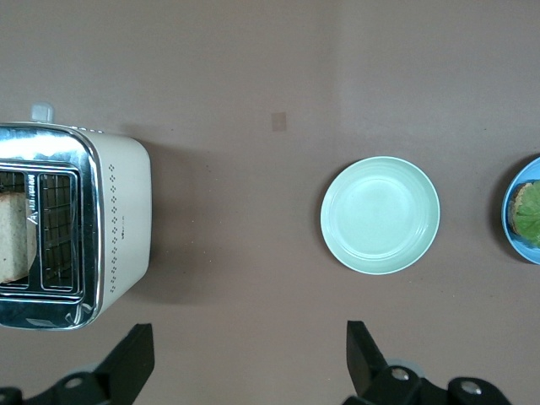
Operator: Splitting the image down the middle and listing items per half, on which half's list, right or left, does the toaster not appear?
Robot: right
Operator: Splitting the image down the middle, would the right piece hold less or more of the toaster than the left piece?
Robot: less
